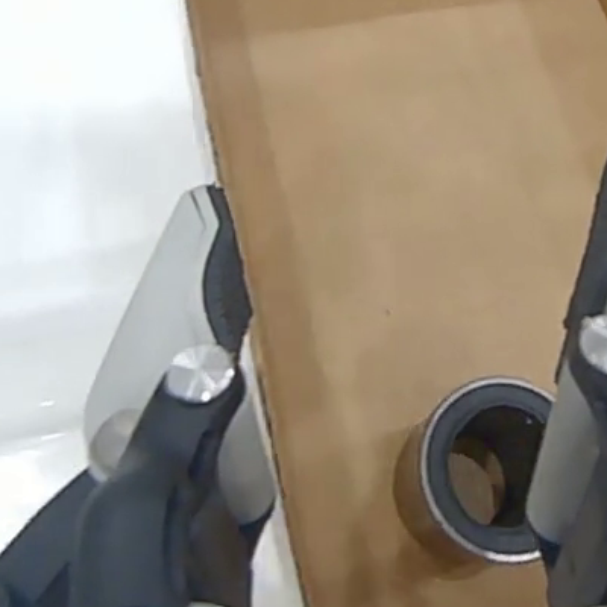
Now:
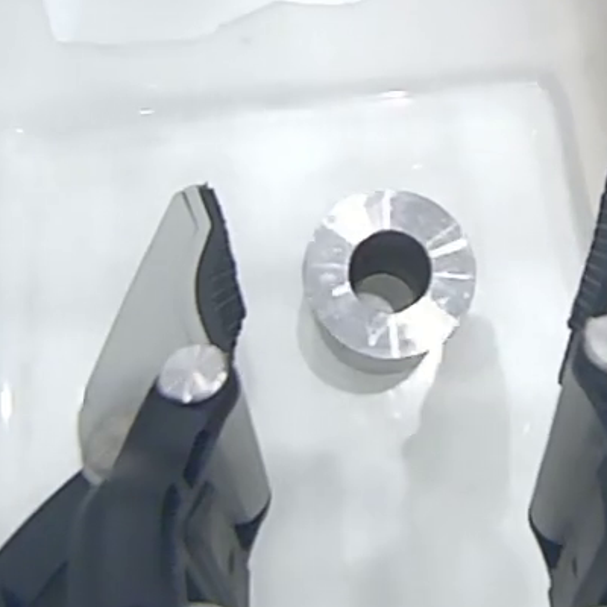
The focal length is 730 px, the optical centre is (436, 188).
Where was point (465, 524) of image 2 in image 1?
out of view
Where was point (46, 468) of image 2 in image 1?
out of view
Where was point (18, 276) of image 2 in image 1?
out of view
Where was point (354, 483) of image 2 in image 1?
out of view
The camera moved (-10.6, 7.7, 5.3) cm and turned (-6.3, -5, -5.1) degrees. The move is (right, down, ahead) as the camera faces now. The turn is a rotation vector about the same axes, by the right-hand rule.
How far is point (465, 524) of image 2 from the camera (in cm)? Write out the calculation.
Match in image 1: out of view, so can't triangulate
Estimated depth ~ 19.2 cm
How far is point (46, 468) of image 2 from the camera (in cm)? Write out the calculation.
Match in image 1: out of view, so can't triangulate
Estimated depth ~ 18.7 cm
